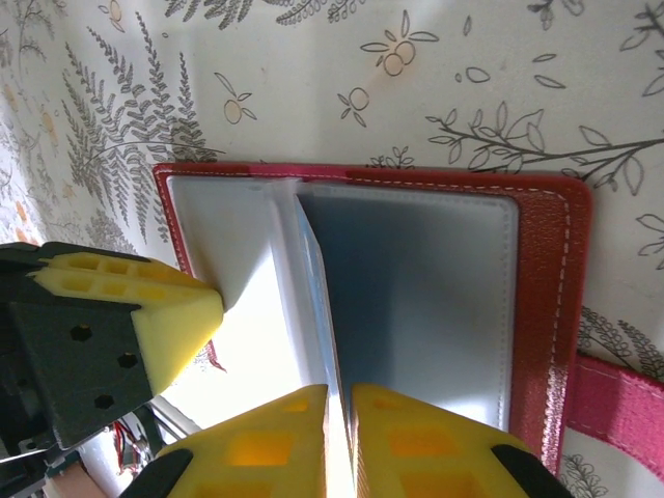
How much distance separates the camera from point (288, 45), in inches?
4.4 in
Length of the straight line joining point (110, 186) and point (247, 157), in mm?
124 mm
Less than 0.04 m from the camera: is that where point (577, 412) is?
no
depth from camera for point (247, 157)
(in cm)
13.9 cm
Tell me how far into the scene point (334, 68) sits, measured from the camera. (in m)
0.105 m
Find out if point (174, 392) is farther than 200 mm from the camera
yes
